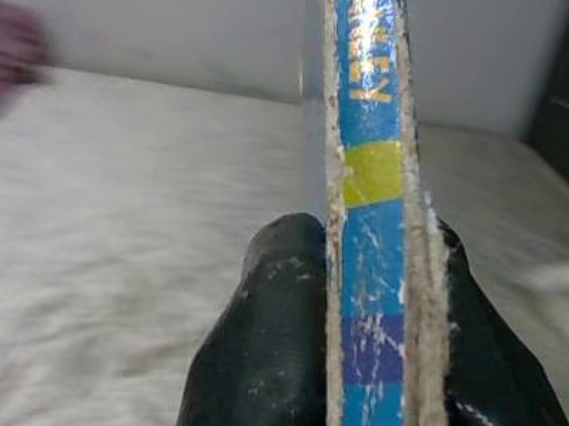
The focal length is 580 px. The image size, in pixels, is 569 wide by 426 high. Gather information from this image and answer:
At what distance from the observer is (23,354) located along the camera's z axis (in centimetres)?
61.0

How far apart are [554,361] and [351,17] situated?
0.78 metres

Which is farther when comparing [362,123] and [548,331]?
[548,331]

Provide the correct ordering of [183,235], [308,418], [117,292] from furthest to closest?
1. [183,235]
2. [117,292]
3. [308,418]

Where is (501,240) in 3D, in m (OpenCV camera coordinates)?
(0.378, 0.048, 0.990)

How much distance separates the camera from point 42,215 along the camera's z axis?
84.1cm

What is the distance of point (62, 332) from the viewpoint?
2.116 feet

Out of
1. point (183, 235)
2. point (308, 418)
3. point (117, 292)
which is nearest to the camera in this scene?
point (308, 418)

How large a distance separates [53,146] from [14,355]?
516mm

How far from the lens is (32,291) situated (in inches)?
27.42

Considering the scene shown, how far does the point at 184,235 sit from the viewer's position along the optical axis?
0.85 metres

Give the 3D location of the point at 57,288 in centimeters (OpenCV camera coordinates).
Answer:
(-27.3, 9.2, 70.9)

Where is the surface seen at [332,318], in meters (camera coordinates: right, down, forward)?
(0.005, 0.012, 0.063)

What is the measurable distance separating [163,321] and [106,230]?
0.21 metres

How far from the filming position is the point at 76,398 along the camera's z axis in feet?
1.87

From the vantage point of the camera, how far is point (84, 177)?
952mm

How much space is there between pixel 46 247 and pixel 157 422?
331mm

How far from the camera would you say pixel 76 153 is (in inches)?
40.04

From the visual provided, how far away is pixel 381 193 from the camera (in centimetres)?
6.3

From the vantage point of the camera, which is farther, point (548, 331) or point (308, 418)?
point (548, 331)

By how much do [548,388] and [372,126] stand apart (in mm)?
40
